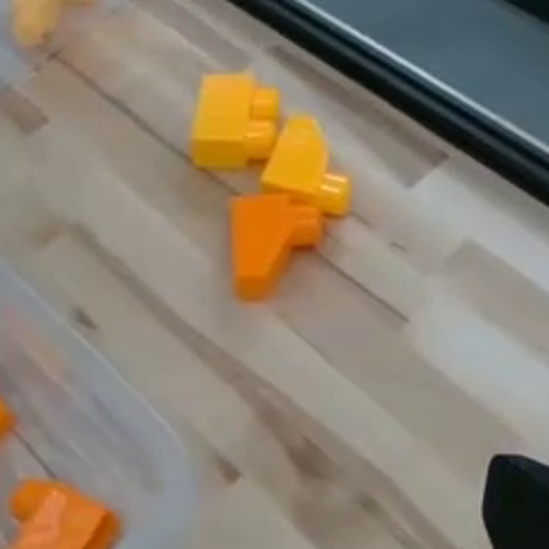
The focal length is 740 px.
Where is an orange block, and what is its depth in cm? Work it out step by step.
Pixel: (273, 223)
Opposite edges: (276, 193), (276, 284)
Apparent size = 284 - 193 = 91 px
Actual size ~ 6.0 cm
Depth = focal length * actual size / apparent size = 740 * 6.0 / 91 = 48.8 cm
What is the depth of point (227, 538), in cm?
42.3
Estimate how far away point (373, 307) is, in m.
0.473
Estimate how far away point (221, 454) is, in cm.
44.6
